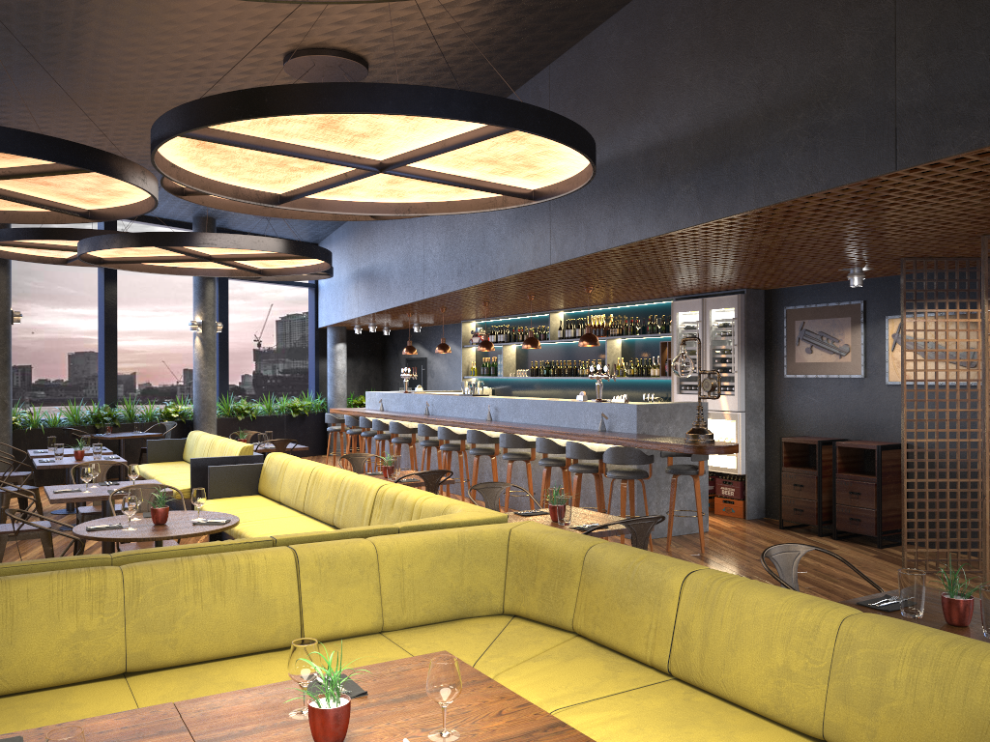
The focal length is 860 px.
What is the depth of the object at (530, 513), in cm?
589.9
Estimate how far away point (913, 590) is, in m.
3.33
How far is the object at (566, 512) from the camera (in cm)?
544.4
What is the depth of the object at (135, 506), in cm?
571.7
